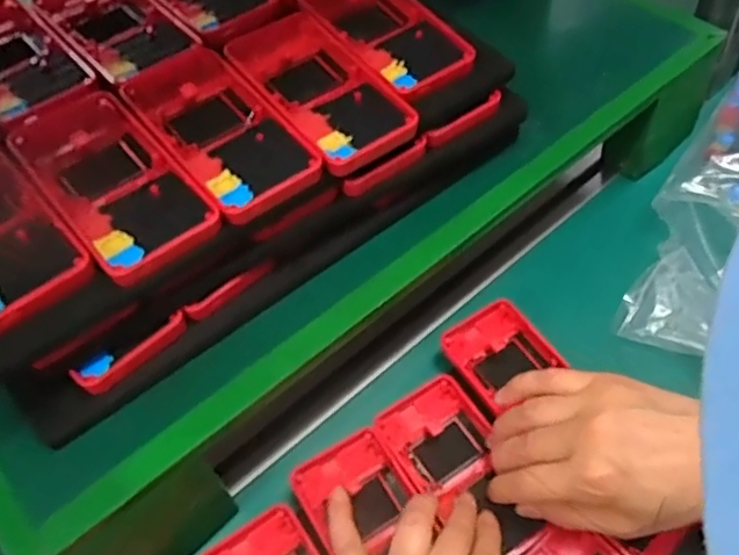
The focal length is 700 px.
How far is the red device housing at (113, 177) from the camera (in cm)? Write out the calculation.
Endpoints: (54, 104), (176, 262)
True size ≈ 10.6 cm
Size in the image = sqrt((176 - 54)^2 + (262 - 104)^2) = 200 px
Distance = focal length * true size / size in the image = 700 * 10.6 / 200 = 37.1 cm
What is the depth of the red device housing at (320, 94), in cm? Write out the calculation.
Endpoints: (266, 24), (386, 156)
True size ≈ 10.7 cm
Size in the image = sqrt((386 - 266)^2 + (156 - 24)^2) = 178 px
Distance = focal length * true size / size in the image = 700 * 10.7 / 178 = 42.1 cm
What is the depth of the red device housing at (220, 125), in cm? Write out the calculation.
Endpoints: (160, 64), (280, 207)
True size ≈ 10.5 cm
Size in the image = sqrt((280 - 160)^2 + (207 - 64)^2) = 187 px
Distance = focal length * true size / size in the image = 700 * 10.5 / 187 = 39.3 cm
